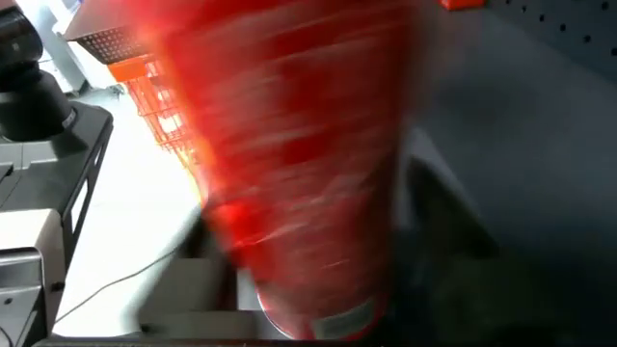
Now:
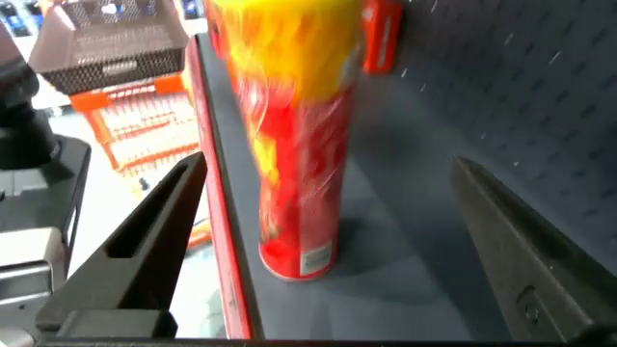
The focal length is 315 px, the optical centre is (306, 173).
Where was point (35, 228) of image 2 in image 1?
[34, 209]
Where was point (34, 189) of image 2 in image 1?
[43, 163]
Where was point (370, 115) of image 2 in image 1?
[451, 63]
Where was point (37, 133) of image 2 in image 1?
[44, 99]
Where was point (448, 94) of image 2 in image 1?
[602, 16]
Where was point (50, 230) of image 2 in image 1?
[48, 213]
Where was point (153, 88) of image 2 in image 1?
hidden
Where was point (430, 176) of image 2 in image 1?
[560, 159]
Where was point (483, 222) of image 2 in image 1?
on the gripper
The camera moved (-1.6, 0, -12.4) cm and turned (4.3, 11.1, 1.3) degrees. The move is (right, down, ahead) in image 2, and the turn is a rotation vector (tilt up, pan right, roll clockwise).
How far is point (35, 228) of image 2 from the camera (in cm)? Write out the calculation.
Same point in image 1: (34, 209)
Lens distortion: small
Without the rotation = (34, 209) rotated by (-4.3, -11.1, -1.3) degrees = (-100, 253)
Shift in x = -100 − 35 = -135 px
Pixels from centre = -100 − 306 = -406 px
Depth = (focal length × move right − pixels from centre × move ahead) / shift = (315 × (-1.6) − (-406) × (-12.4)) / (-135) = (-504 − 5034.4) / (-135) = -5538.4 / (-135) = 41.0 cm
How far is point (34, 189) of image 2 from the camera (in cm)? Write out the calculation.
Same point in image 1: (43, 163)
Lens distortion: small
Without the rotation = (43, 163) rotated by (-4.3, -11.1, -1.3) degrees = (-83, 195)
Shift in x = -83 − 34 = -117 px
Pixels from centre = -83 − 306 = -389 px
Depth = (focal length × move right − pixels from centre × move ahead) / shift = (315 × (-1.6) − (-389) × (-12.4)) / (-117) = (-504 − 4823.6) / (-117) = -5327.6 / (-117) = 45.5 cm
